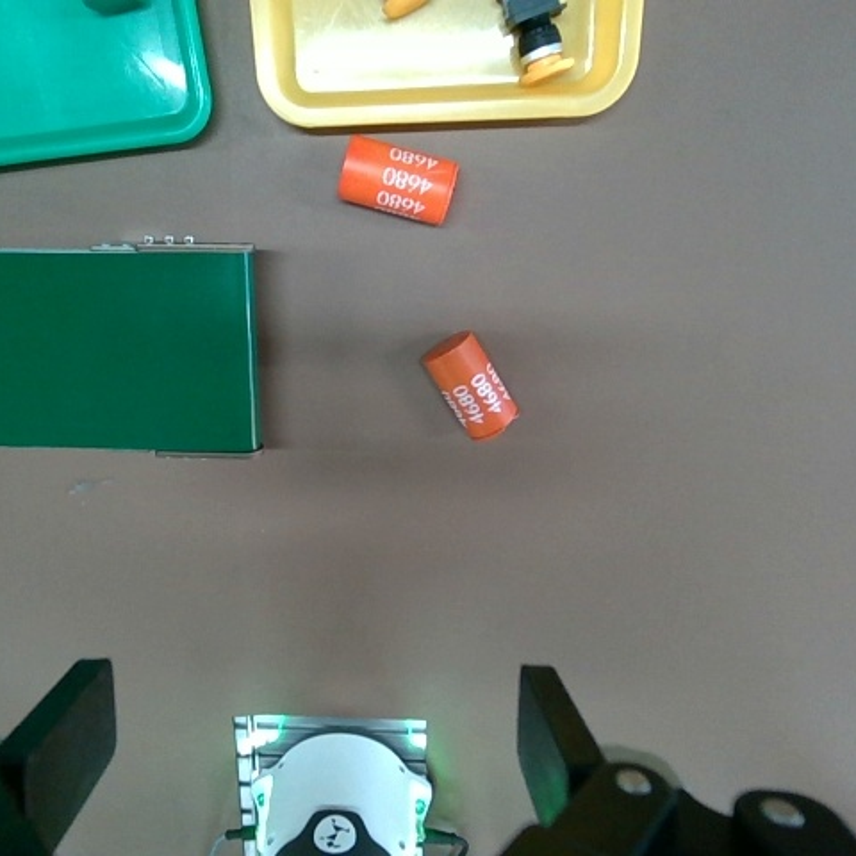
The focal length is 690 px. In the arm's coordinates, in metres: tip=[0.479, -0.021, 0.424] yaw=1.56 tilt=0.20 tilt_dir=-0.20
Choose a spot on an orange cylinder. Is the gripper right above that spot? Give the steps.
Orange cylinder: pixel (457, 364)
Going straight down, the gripper lands at: (369, 343)
Error right in the image ≈ 0.070 m
Error up in the image ≈ -0.008 m
Image right, in the arm's axes = (cos(yaw), sin(yaw)) = (cos(1.56), sin(1.56)) = (0.011, 1.000)
Image up, in the arm's axes = (-sin(yaw), cos(yaw)) = (-1.000, 0.011)
Move = error right · image right + error up · image up = 0.070 · (0.011, 1.000) + (-0.008) · (-1.000, 0.011) = (0.009, 0.070) m
Goal = tip + move = (0.479, -0.021) + (0.009, 0.070) = (0.488, 0.049) m
Length of the move = √(0.009² + 0.070²) = 0.071 m
Lined up (within 0.02 m)? 0.071 ≥ 0.02, so no
